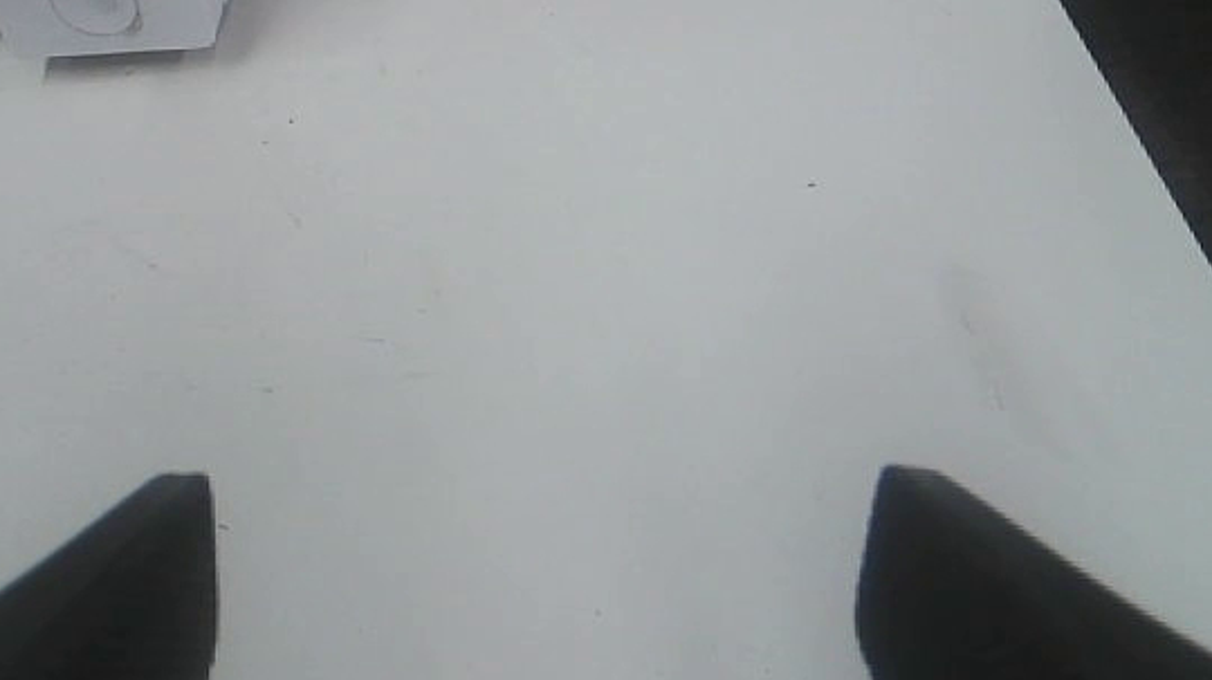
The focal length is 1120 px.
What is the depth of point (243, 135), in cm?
50.2
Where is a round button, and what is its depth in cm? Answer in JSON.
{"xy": [93, 1], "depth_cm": 49.1}
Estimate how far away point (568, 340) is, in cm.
42.7
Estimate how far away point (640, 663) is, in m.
0.350
